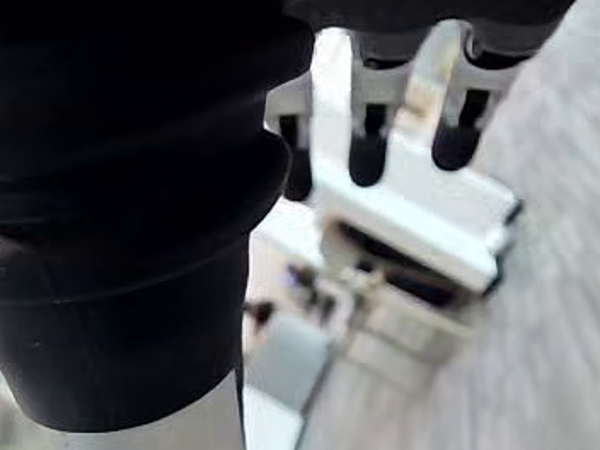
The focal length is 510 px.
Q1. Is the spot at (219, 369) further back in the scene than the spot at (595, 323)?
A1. no

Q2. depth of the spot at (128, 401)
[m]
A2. 0.06

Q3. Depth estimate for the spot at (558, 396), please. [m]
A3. 1.31

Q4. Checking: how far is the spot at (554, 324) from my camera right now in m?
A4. 1.51

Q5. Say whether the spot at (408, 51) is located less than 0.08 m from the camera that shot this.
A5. no

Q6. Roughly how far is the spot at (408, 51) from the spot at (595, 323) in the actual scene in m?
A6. 1.43

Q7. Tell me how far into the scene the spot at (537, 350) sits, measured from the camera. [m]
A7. 1.54

